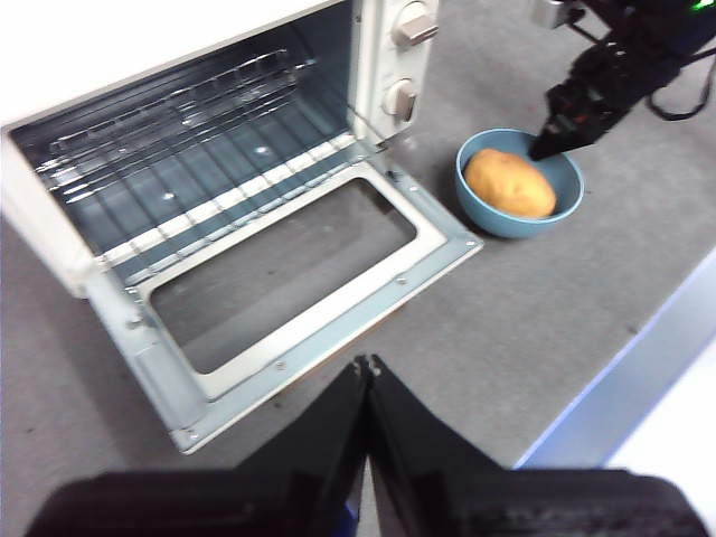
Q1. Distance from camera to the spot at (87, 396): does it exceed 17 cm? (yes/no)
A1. yes

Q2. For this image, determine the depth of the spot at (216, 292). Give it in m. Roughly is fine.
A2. 0.45 m.

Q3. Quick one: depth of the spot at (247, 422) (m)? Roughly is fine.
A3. Around 0.40 m.

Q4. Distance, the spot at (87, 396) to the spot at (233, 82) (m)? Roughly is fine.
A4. Close to 0.35 m.

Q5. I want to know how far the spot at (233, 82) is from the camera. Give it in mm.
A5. That's 550 mm.

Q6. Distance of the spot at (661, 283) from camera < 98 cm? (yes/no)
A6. yes

